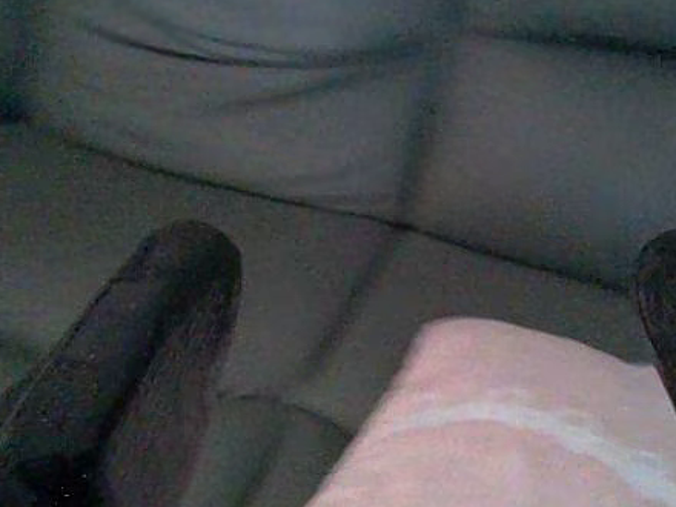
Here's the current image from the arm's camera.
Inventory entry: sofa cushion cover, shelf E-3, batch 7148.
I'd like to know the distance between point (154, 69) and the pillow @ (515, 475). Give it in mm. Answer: 612 mm
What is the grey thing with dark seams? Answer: It looks like a cushioned seat, such as a sofa.
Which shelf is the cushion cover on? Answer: The cushion cover is on shelf E-3.
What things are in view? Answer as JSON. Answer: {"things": ["grey cushioned surface with seams", "pink cloth-like item with a pale stripe", "two dark gripper fingers"]}
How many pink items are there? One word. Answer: One
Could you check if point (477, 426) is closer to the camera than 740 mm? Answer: yes
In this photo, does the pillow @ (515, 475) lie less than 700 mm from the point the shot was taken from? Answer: yes
